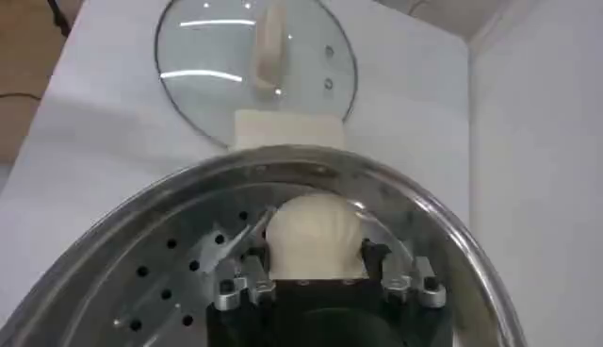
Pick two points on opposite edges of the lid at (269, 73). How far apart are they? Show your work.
Actual size ≈ 28.7 cm
Opposite edges: (159, 73), (356, 73)
Apparent size = 356 − 159 = 197 px
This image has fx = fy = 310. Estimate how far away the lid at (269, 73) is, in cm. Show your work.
Depth = focal length × actual size ÷ apparent size = 310 × 28.7 ÷ 197 = 45.2 cm
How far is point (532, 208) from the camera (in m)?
0.406
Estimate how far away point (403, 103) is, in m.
0.498
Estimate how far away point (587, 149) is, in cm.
36.0
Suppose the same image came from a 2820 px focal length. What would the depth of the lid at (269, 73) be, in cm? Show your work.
Depth = focal length × actual size ÷ apparent size = 2820 × 28.7 ÷ 197 = 410.8 cm
